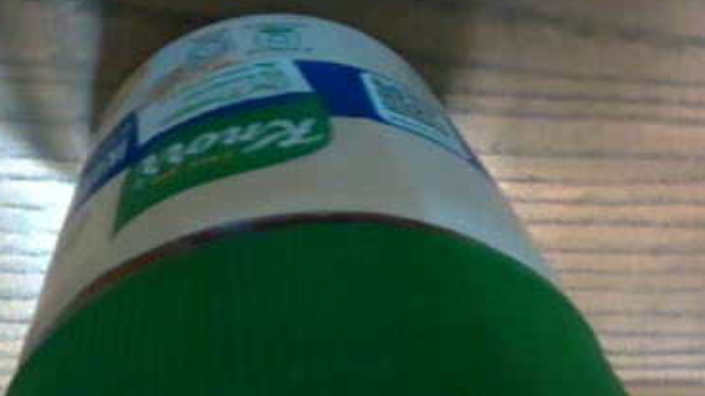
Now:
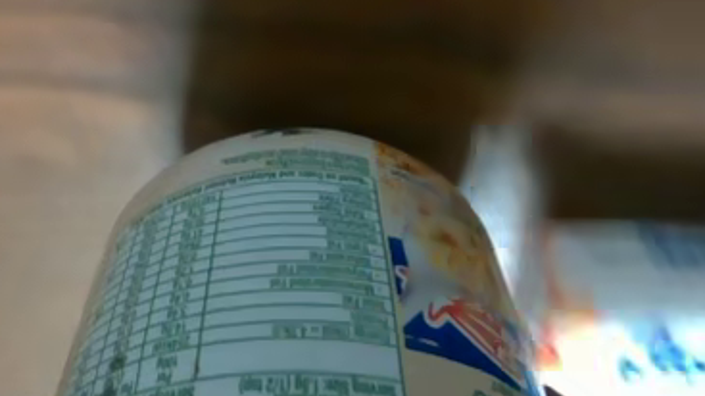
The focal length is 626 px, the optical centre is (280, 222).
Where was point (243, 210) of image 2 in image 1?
moved
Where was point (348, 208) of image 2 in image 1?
moved
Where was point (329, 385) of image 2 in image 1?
moved
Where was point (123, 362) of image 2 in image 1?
moved
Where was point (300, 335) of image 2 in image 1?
moved
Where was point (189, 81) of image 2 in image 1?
out of view
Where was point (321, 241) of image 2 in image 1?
moved
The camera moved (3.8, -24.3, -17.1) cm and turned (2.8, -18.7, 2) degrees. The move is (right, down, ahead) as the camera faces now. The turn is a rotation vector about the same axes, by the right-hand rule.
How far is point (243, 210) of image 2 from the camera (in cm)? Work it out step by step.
In image 1: it moved, so can't triangulate
Depth by eye ≈ 8.1 cm
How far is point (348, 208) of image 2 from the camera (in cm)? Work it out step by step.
In image 1: it moved, so can't triangulate
Depth by eye ≈ 8.0 cm
